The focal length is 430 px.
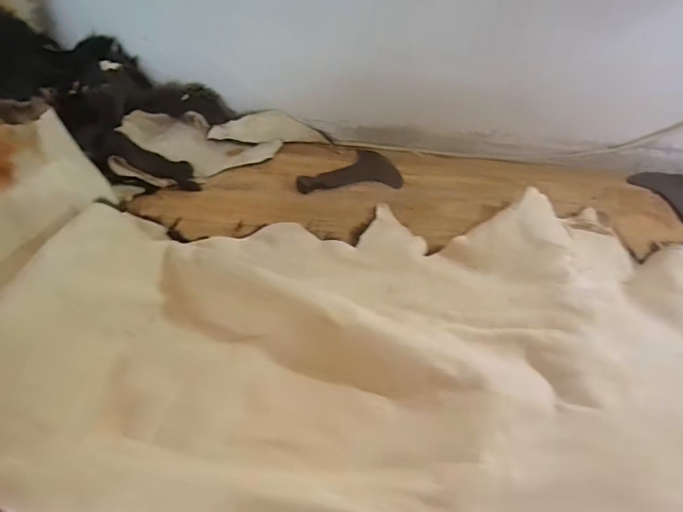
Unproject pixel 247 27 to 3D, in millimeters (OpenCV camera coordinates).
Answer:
(-255, -619, 1161)

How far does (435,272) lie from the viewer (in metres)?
0.49

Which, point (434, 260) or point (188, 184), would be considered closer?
point (434, 260)

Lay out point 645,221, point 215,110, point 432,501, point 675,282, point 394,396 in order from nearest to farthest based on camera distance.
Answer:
1. point 432,501
2. point 394,396
3. point 675,282
4. point 645,221
5. point 215,110

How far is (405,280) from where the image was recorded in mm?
478

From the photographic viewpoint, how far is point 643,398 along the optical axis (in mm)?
371

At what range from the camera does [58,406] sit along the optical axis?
0.36 metres

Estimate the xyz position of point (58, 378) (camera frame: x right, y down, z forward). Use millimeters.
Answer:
(-243, 105, 370)

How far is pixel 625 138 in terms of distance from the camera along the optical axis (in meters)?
0.64

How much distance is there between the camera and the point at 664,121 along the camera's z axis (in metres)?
0.61

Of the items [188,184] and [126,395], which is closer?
[126,395]

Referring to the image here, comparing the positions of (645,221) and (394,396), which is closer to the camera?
(394,396)

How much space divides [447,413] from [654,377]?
200 mm

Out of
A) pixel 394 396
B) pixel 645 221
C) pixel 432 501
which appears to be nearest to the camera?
pixel 432 501

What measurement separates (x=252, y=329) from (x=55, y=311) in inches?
6.76

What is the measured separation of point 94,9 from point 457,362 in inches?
39.45

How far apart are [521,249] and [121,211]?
1.500ft

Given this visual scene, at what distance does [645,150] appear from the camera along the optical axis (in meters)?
0.65

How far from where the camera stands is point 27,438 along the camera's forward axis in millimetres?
345

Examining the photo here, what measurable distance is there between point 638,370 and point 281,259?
0.36 m

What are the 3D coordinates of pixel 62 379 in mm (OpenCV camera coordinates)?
(-241, 107, 372)

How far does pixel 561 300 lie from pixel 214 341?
355 millimetres

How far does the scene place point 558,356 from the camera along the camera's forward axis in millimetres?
404
